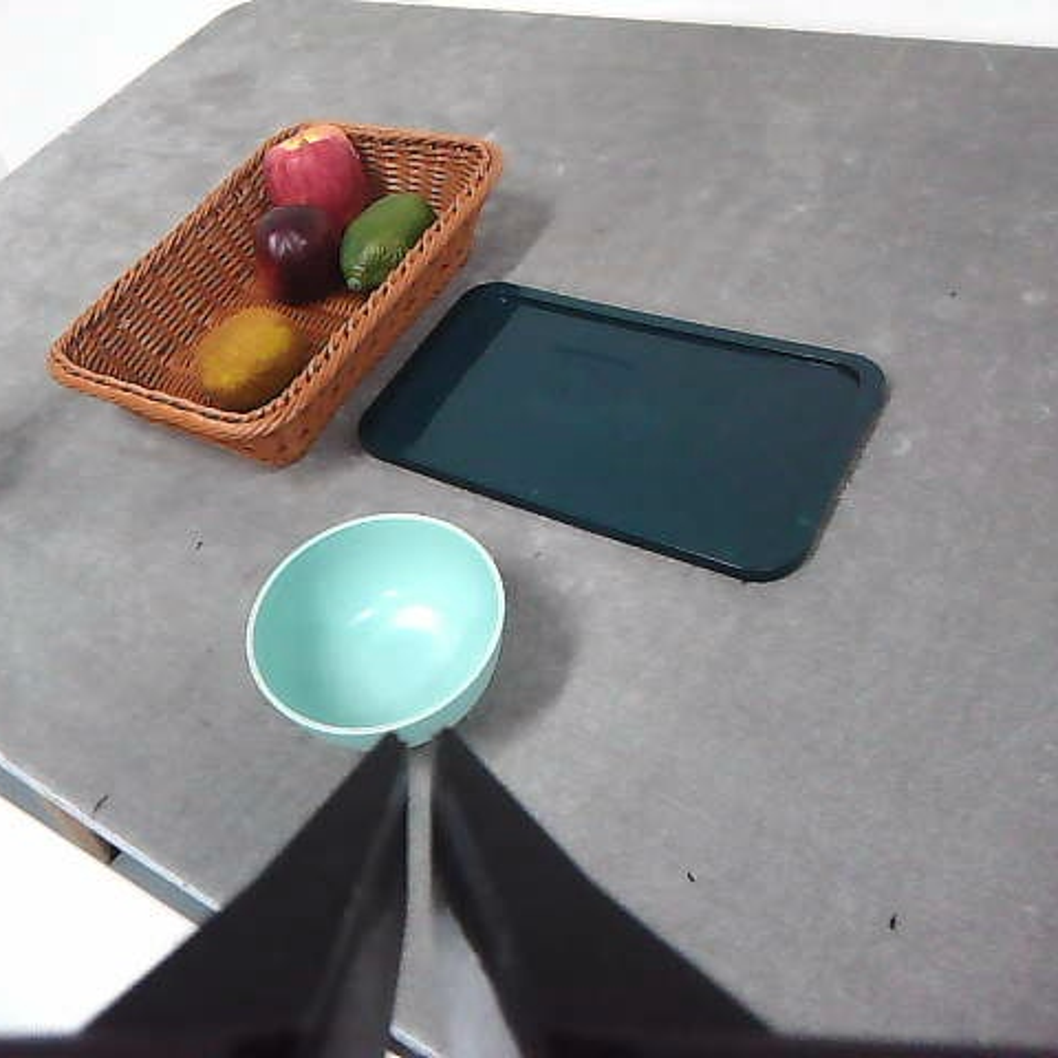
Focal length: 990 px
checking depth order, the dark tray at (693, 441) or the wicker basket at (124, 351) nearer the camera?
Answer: The dark tray
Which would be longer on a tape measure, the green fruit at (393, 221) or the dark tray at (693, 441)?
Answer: The dark tray
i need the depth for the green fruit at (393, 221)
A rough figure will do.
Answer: ~64 cm
